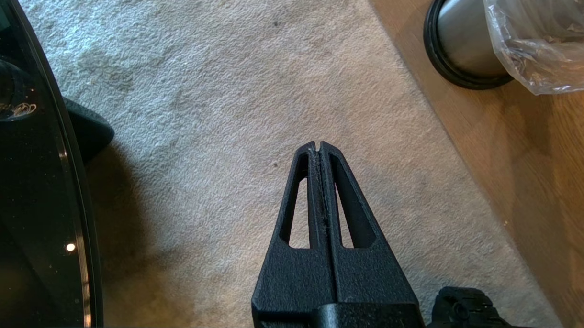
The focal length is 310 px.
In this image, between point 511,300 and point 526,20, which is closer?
point 526,20

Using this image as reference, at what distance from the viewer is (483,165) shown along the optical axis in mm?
651

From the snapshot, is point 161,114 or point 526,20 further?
point 161,114

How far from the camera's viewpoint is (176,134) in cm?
63.2

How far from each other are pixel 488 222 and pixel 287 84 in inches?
19.83

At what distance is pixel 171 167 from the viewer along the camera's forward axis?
2.073ft

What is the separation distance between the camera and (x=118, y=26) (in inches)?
24.84

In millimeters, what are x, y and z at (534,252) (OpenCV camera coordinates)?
(510, 187, 655)

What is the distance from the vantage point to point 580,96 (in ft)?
2.15

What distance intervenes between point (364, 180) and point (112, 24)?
0.60 m

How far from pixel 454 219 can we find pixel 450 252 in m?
0.07

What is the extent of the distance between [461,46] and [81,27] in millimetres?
741

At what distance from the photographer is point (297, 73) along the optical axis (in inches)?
25.20

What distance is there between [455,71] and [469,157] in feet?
0.58

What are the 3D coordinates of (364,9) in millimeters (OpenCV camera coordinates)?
(146, -314, 645)

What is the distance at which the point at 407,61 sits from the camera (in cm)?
64.7

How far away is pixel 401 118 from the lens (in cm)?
64.6

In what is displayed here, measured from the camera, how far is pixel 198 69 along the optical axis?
2.080ft

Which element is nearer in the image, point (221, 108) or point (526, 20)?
point (526, 20)

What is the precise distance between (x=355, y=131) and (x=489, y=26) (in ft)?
0.92

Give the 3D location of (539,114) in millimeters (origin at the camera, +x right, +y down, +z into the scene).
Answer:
(515, -103, 654)
